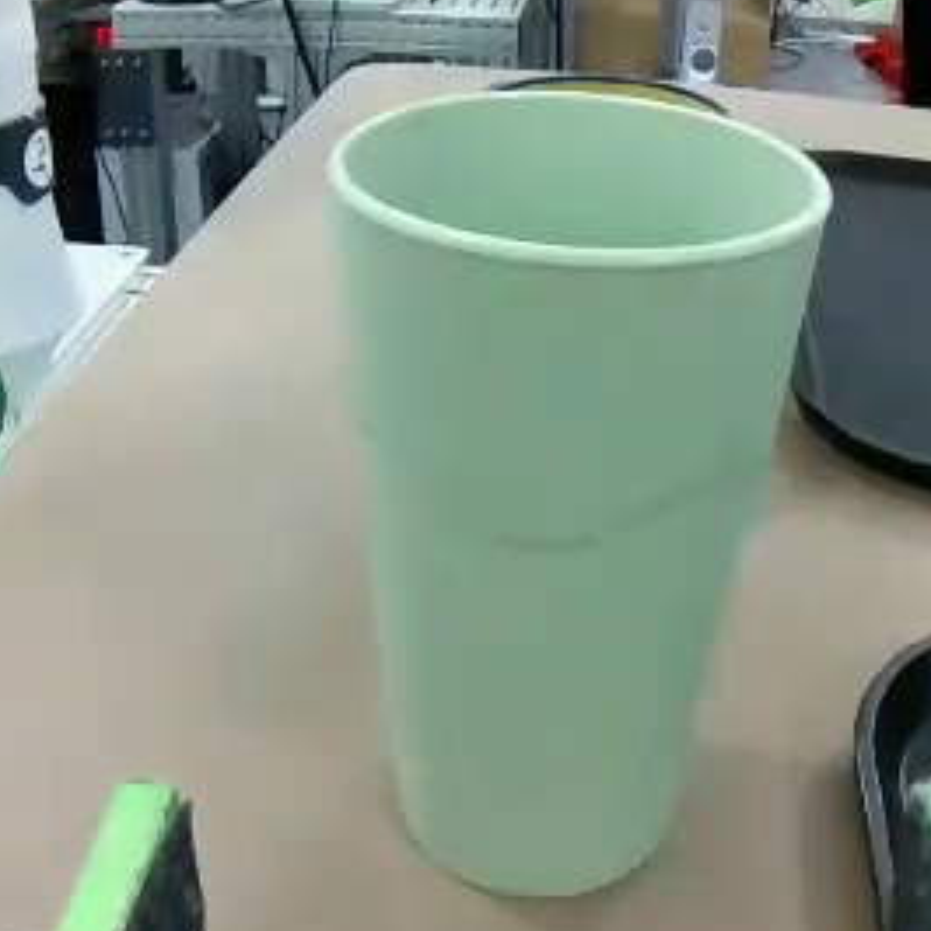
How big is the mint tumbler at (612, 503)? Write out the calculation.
Actual size ≈ 16.6 cm
Endpoints: (571, 96), (648, 855)
Size in the image = √((648 − 571)² + (855 − 96)²) = 763 px
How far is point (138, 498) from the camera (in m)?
0.40
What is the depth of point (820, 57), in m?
4.36
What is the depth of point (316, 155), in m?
0.70
